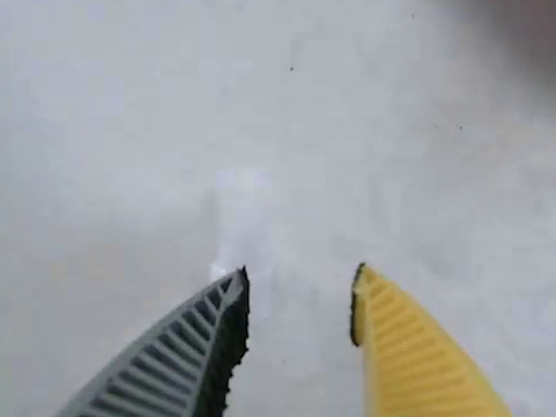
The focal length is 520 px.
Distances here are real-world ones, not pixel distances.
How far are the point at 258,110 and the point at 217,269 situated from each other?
0.203 feet

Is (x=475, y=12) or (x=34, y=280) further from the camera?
(x=34, y=280)

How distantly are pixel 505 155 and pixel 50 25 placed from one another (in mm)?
157

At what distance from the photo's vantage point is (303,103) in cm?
17.4

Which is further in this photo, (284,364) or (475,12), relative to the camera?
(284,364)

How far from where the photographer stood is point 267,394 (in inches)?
8.39

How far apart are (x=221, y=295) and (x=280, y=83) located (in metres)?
0.08

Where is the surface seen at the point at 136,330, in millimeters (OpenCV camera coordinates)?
(-56, 49, 210)

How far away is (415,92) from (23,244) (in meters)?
0.15

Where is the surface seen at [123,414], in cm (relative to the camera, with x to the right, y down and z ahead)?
(-2.5, 3.4, 8.6)

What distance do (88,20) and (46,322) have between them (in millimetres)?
119

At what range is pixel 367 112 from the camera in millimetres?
173

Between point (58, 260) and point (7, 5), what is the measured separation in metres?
0.09

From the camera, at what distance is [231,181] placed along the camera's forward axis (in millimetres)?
185

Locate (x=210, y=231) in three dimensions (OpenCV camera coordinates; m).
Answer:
(-0.025, 0.009, 0.192)

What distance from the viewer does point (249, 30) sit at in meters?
0.17

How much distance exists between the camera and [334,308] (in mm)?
197

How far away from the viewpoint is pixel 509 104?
0.17m

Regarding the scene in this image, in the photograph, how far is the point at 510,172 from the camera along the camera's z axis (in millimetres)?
174

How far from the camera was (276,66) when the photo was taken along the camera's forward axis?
17.1 cm
